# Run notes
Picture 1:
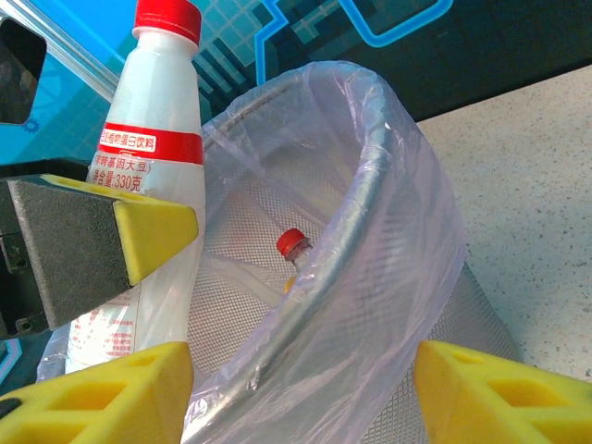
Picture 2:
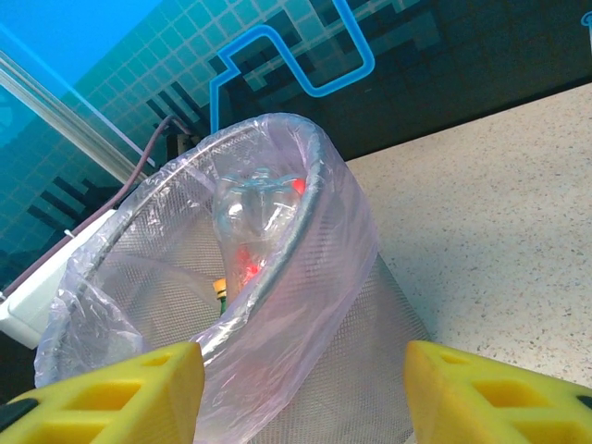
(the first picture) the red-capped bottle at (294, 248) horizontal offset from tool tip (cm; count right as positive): -0.5
